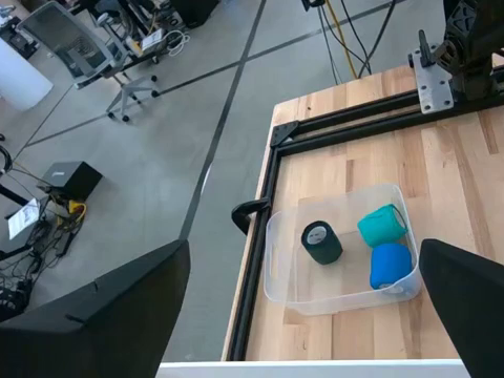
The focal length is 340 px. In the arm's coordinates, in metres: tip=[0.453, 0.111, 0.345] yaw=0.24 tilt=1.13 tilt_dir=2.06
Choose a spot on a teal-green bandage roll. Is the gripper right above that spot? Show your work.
Teal-green bandage roll: at (381, 226)
Where the gripper would land: (401, 360)
Gap right in the image ≈ -0.013 m
Gap up in the image ≈ 0.209 m
Image right, in the arm's axes = (cos(yaw), sin(yaw)) = (cos(0.24), sin(0.24)) = (0.971, 0.238)
Image up, in the arm's axes = (-sin(yaw), cos(yaw)) = (-0.238, 0.971)
Move = gap right × image right + gap up × image up = -0.013 × (0.971, 0.238) + 0.209 × (-0.238, 0.971) = (-0.062, 0.200) m
New position = tip + move = (0.453, 0.111) + (-0.062, 0.200) = (0.391, 0.311) m
Length of the move = √((-0.062)² + 0.200²) = 0.209 m
Lined up (within 0.02 m)? 0.209 ≥ 0.02, so no
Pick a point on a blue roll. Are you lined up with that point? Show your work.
Blue roll: at (391, 256)
Where the gripper would land: (401, 360)
Gap right in the image ≈ -0.011 m
Gap up in the image ≈ 0.165 m
Image right, in the arm's axes = (cos(yaw), sin(yaw)) = (cos(0.24), sin(0.24)) = (0.971, 0.238)
Image up, in the arm's axes = (-sin(yaw), cos(yaw)) = (-0.238, 0.971)
Move = gap right × image right + gap up × image up = -0.011 × (0.971, 0.238) + 0.165 × (-0.238, 0.971) = (-0.050, 0.158) m
New position = tip + move = (0.453, 0.111) + (-0.050, 0.158) = (0.403, 0.269) m
Length of the move = √((-0.050)² + 0.158²) = 0.166 m
Lined up (within 0.02 m)? 0.166 ≥ 0.02, so no
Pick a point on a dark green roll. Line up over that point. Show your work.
Dark green roll: at (320, 242)
Where the gripper would land: (401, 360)
Gap right in the image ≈ -0.095 m
Gap up in the image ≈ 0.200 m
Image right, in the arm's axes = (cos(yaw), sin(yaw)) = (cos(0.24), sin(0.24)) = (0.971, 0.238)
Image up, in the arm's axes = (-sin(yaw), cos(yaw)) = (-0.238, 0.971)
Move = gap right × image right + gap up × image up = -0.095 × (0.971, 0.238) + 0.200 × (-0.238, 0.971) = (-0.140, 0.172) m
New position = tip + move = (0.453, 0.111) + (-0.140, 0.172) = (0.313, 0.283) m
Length of the move = √((-0.140)² + 0.172²) = 0.222 m
Already lined up (within 0.02 m)? 0.222 ≥ 0.02, so no
